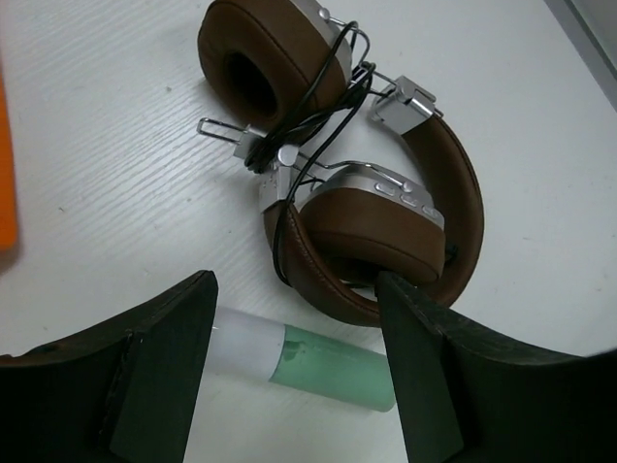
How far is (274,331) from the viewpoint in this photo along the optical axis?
194 millimetres

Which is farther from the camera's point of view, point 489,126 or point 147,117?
point 489,126

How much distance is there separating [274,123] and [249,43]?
3.6cm

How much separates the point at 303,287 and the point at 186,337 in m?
0.08

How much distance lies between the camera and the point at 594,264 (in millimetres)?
291

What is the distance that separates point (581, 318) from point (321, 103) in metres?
0.26

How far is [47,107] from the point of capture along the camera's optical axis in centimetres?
20.0

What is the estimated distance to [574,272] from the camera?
285 millimetres

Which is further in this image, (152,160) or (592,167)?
(592,167)

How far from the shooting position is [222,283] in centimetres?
21.5

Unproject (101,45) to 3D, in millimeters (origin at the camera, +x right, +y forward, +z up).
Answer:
(-114, 210, 103)

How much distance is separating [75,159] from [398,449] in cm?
25.3

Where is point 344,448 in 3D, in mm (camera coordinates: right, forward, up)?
(22, 224, -131)

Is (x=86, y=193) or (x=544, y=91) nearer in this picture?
(x=86, y=193)

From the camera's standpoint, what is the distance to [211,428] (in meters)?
0.21

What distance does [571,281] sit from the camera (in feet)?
0.93

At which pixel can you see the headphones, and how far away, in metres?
(386, 222), 0.167 metres

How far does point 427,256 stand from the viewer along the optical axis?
172 millimetres

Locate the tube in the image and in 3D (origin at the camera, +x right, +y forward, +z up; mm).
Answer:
(318, 363), at (5, 197, -69)
